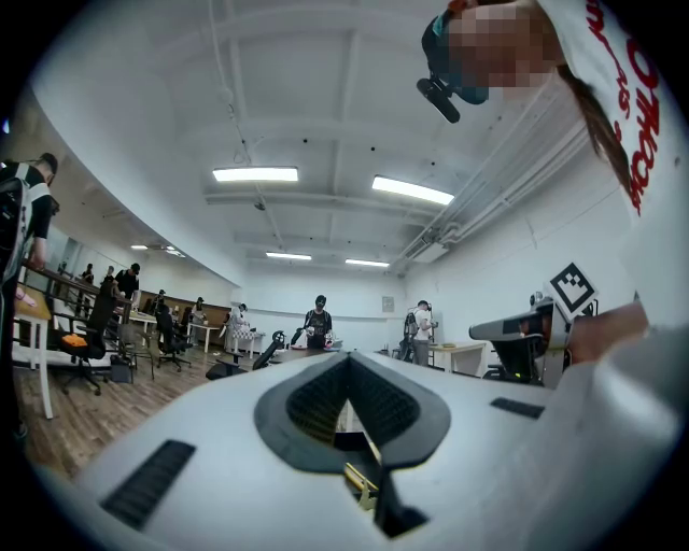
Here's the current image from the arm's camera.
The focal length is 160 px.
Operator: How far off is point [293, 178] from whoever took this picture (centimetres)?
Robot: Somewhere near 179.5 centimetres.
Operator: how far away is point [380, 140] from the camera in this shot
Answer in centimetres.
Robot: I'd estimate 199.3 centimetres.
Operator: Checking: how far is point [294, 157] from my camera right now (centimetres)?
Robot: 229.2 centimetres.
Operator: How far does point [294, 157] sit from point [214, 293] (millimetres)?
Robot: The distance is about 4678 millimetres.
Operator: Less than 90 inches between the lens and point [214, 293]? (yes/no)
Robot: no
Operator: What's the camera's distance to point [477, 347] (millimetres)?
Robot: The depth is 2232 millimetres.
